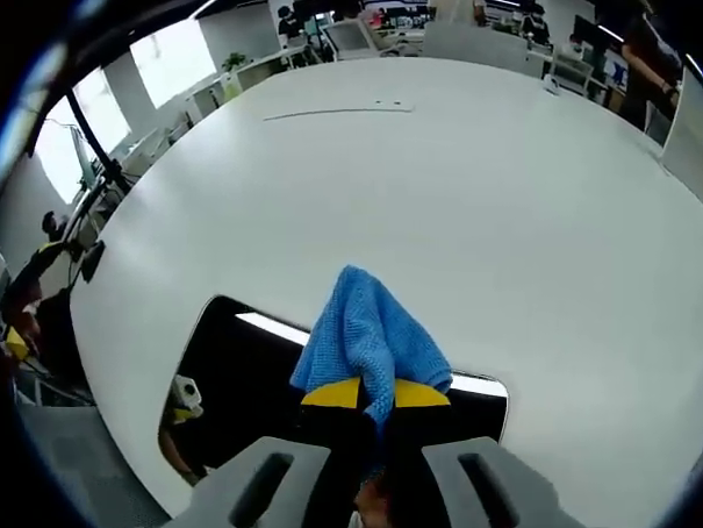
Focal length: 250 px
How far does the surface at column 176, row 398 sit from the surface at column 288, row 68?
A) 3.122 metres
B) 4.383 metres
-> B
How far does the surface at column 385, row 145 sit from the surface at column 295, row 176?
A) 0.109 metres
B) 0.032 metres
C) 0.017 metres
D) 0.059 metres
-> A
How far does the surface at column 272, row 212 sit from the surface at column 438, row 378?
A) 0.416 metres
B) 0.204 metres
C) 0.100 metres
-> B
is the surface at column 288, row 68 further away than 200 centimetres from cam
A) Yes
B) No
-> A
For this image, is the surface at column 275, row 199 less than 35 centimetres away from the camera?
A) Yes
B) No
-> A
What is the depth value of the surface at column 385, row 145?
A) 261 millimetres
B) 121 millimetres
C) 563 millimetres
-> A
